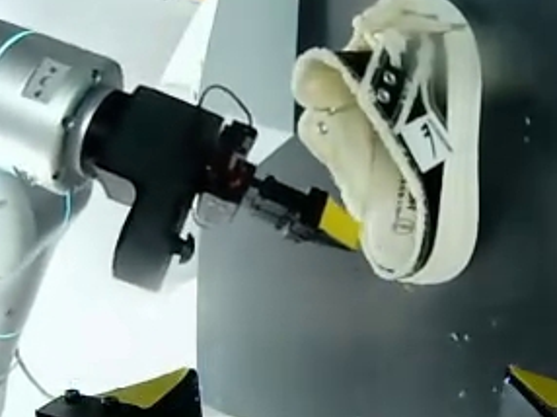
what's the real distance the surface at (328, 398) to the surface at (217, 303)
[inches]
14.0 in

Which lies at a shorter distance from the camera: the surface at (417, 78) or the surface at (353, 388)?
the surface at (417, 78)

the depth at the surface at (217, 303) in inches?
27.8 in

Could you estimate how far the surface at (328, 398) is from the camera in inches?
15.2 in

